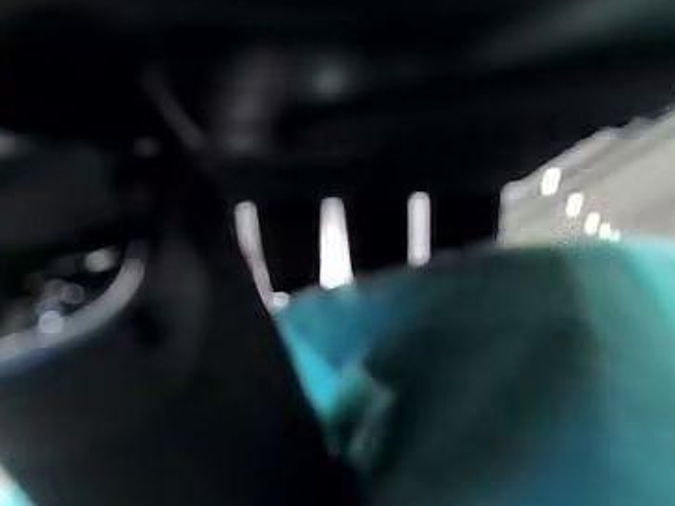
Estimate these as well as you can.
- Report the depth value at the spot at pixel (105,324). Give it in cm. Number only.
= 5.3
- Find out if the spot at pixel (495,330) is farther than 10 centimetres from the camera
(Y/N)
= N.
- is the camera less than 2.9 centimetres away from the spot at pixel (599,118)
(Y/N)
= N.
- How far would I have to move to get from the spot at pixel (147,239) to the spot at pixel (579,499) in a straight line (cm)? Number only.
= 6.2
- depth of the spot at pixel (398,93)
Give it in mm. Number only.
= 59
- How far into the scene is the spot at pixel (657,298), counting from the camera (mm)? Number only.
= 83
